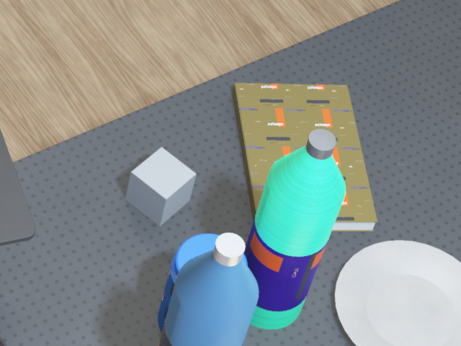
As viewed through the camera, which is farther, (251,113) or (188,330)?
(251,113)

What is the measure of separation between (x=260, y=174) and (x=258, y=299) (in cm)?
21.6

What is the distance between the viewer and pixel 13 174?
5.924 ft

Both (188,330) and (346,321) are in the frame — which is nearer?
(188,330)

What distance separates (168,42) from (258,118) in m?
1.14

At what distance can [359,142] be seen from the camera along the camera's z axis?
209.0 centimetres

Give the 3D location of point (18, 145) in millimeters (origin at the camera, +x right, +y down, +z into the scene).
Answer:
(-397, -51, 2968)

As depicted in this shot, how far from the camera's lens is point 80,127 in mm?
3021

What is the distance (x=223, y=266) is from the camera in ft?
5.23

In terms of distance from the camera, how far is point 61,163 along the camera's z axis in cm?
200.9

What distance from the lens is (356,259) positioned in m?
1.98

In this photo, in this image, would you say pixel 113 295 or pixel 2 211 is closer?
pixel 2 211

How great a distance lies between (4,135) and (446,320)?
1.25m

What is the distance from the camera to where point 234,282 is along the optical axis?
1.61m

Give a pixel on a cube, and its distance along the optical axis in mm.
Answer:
[160, 186], 1941 mm

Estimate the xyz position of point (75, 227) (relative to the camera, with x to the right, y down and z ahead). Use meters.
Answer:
(-0.191, 0.067, 1.952)

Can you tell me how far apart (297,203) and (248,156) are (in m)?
0.33

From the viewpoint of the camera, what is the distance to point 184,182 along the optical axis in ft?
6.40
